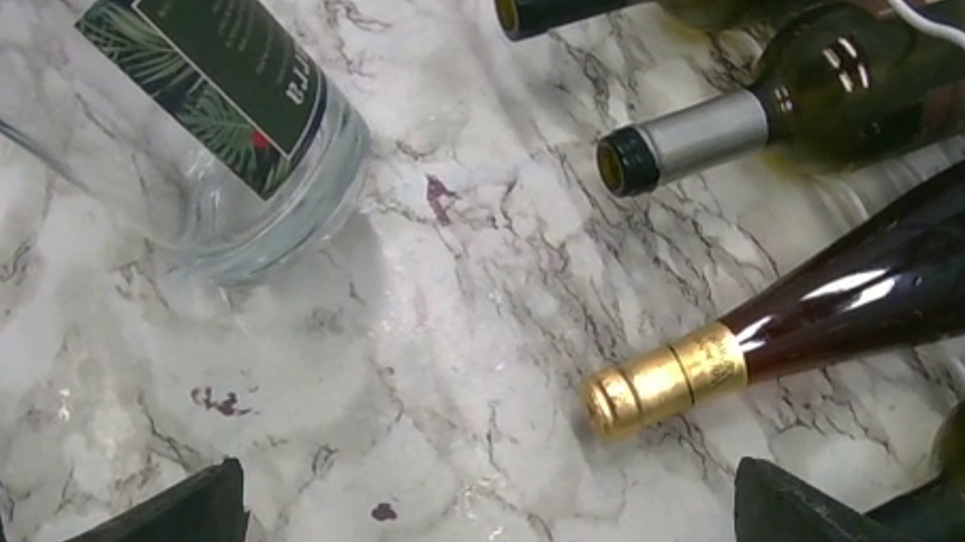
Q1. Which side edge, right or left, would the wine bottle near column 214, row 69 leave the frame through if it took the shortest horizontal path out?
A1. Left.

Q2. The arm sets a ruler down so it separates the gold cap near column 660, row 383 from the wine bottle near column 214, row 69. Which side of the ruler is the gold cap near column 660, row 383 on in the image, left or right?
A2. Right.

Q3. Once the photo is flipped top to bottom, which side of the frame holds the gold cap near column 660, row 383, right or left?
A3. Right.

